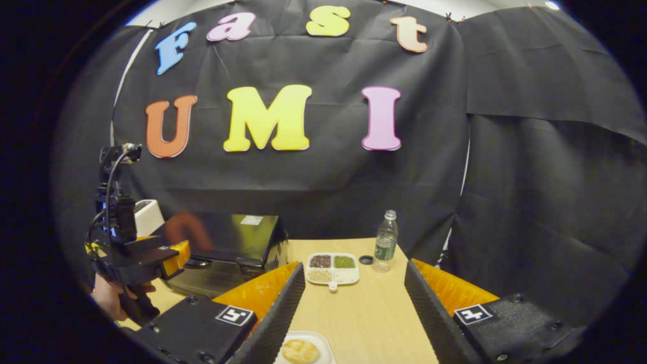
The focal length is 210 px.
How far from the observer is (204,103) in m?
0.681

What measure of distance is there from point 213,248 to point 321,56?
0.850m

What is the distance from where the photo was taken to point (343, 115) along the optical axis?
0.750 meters

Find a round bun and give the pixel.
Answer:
(300, 351)

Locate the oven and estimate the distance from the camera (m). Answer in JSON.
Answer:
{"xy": [234, 238], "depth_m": 0.406}

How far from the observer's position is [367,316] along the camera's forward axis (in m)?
0.378

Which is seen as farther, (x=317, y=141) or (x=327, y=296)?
(x=317, y=141)

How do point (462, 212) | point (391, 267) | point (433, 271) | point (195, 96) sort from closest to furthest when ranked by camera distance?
point (433, 271)
point (391, 267)
point (195, 96)
point (462, 212)

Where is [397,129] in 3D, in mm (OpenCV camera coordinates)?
(294, -245, 764)

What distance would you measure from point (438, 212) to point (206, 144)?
107.0 cm

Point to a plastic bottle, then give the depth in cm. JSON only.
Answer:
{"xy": [386, 240], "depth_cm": 49.8}

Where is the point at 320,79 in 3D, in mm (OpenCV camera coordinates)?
(-27, -468, 727)

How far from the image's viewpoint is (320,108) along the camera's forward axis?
29.21 inches

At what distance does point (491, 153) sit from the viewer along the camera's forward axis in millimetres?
639

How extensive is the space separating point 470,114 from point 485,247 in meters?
0.712

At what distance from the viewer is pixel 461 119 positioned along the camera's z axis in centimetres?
75.2

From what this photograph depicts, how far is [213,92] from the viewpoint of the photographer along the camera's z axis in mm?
680

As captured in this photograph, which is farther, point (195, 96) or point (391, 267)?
point (195, 96)

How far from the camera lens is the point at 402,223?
0.832 meters

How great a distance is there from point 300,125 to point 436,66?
72.8cm
